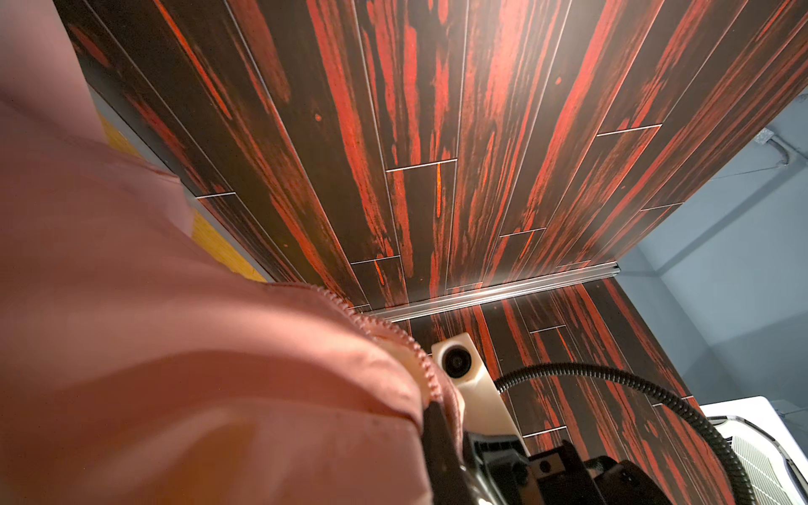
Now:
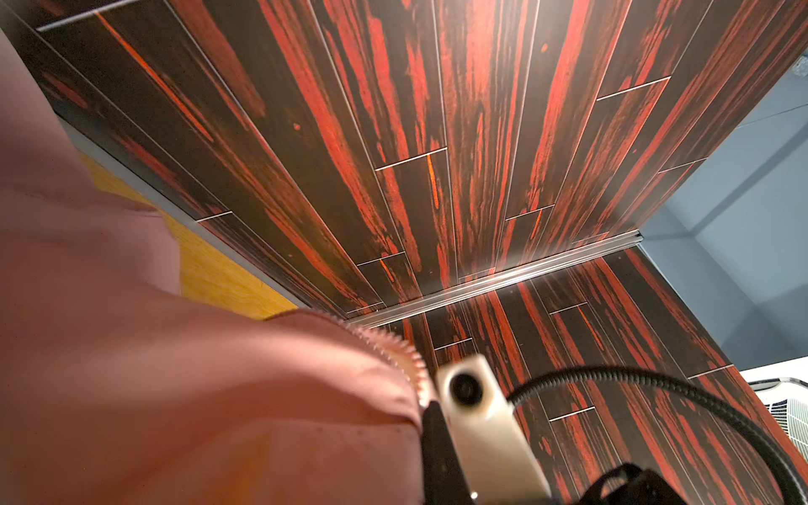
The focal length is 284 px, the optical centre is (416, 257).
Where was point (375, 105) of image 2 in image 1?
[396, 109]
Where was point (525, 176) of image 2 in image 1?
[524, 197]
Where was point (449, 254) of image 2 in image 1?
[442, 263]
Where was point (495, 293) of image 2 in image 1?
[479, 307]
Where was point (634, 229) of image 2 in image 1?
[613, 260]
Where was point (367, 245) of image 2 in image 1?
[365, 244]
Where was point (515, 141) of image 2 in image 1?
[520, 162]
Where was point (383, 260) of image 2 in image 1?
[377, 262]
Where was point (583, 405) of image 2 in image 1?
[556, 424]
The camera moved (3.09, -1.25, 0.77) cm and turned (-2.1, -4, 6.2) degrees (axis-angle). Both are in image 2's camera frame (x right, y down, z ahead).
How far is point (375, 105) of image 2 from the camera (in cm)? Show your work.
Same point in image 1: (396, 109)
Lens distortion: small, but non-square pixels can throw off triangulation
Estimated depth ~ 34.2 cm
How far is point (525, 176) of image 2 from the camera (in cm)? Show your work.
Same point in image 1: (524, 197)
Lens distortion: small
Corrected for the turn = (524, 197) rotated by (2.1, 4, -6.2) degrees = (540, 171)
Parallax in x = 540 - 525 = 15 px
Pixels from centre = 540 - 416 = 124 px
Depth = (focal length * move right - pixels from centre * move ahead) / parallax = (284 * 3.09 - 124 * 0.77) / 15 = (877.56 - 95.48) / 15 = 782.08 / 15 = 52.1 cm
